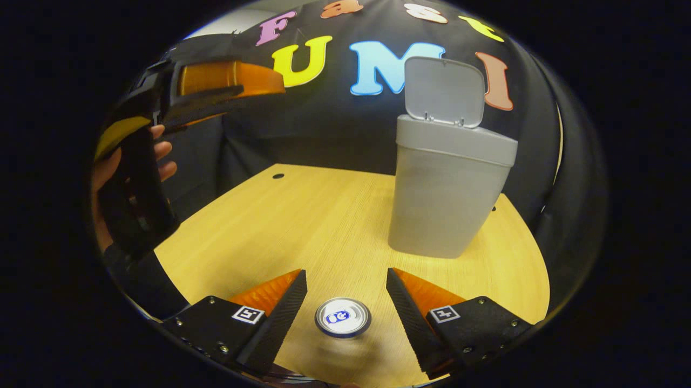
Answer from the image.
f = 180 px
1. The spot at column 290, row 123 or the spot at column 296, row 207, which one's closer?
The spot at column 296, row 207.
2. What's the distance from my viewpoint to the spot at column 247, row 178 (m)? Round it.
0.82 m.
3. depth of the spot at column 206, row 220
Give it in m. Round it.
0.42 m.
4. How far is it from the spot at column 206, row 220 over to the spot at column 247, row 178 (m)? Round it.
0.45 m.
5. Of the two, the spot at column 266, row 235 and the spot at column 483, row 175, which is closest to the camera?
The spot at column 483, row 175.
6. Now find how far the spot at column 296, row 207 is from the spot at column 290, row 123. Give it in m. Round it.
0.44 m.
